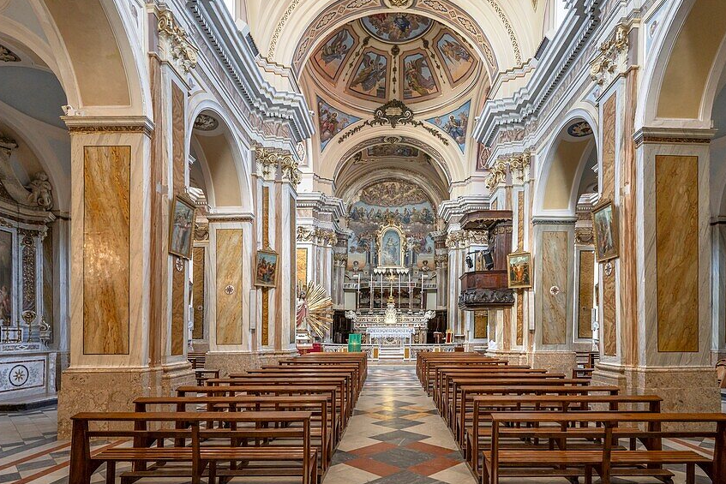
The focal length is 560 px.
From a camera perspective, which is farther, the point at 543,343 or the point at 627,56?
the point at 543,343

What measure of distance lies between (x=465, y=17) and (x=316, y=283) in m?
13.2

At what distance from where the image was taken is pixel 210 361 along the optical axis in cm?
1170

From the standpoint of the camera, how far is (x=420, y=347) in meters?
24.0

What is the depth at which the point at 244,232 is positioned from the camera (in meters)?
12.2

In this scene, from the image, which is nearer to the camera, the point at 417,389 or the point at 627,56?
the point at 627,56

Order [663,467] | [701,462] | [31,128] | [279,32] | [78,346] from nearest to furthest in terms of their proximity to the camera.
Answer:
[701,462] → [663,467] → [78,346] → [31,128] → [279,32]

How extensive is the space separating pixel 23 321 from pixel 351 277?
22.7m

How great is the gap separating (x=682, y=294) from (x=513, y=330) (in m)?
6.39

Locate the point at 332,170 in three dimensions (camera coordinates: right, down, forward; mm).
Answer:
(-1380, -3259, 25543)

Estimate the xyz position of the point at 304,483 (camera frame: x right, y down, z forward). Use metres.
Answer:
(-0.40, 1.65, 3.87)

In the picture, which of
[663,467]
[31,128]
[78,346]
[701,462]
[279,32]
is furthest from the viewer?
[279,32]

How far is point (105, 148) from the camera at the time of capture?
6877 millimetres

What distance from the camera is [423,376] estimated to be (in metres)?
11.8

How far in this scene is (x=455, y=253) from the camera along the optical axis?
1004 inches

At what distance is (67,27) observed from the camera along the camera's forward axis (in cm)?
656

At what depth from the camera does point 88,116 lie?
685cm

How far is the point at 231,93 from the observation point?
11.3m

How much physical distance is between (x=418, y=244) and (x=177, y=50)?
26.7 metres

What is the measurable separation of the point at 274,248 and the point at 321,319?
21.9 feet

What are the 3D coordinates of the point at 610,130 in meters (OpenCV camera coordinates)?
(3.54, -1.59, 7.95)

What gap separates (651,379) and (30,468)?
21.7ft

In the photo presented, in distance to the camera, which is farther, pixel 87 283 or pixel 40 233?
pixel 40 233
